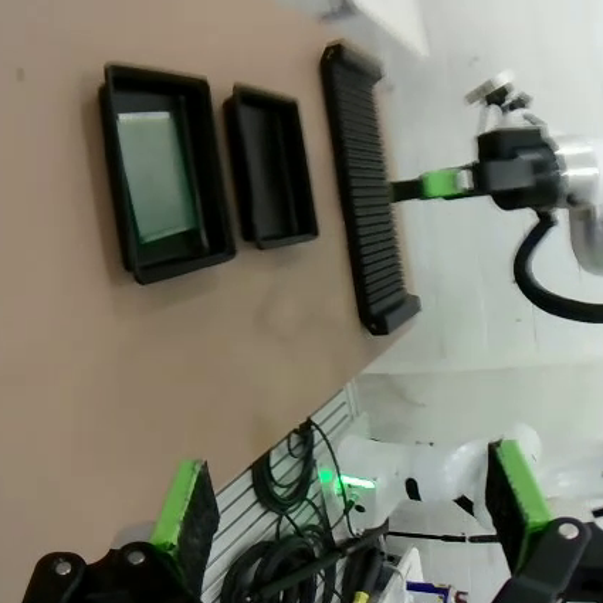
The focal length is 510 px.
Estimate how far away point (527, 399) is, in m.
1.901
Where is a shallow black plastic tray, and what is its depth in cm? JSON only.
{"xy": [136, 92], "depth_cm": 41.7}
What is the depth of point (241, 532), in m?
0.722
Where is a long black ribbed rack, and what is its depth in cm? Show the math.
Pixel: (386, 305)
Opposite edges: (345, 45), (392, 330)
Span in the image = sqrt((392 - 345)**2 + (330 - 45)**2) = 289 px
Physical span ~ 46.8 cm
Distance = focal length * physical span / span in the image = 510 * 46.8 / 289 = 82.6 cm
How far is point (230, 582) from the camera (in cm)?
66.5
